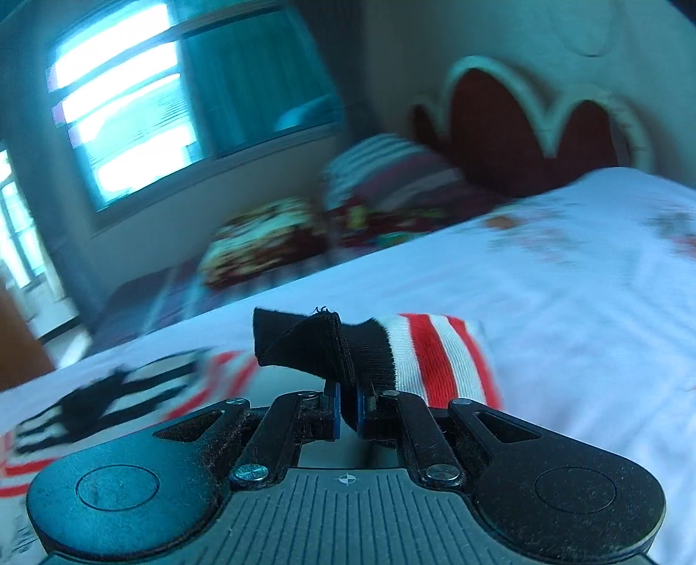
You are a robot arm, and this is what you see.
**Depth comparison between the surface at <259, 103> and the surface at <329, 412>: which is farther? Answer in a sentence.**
The surface at <259, 103> is the farther one.

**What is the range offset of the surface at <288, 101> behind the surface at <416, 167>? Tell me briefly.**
0.42 m farther.

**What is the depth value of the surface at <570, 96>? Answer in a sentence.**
The depth is 0.65 m.

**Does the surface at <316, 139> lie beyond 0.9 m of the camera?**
Yep.

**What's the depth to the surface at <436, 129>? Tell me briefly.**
Roughly 1.43 m.

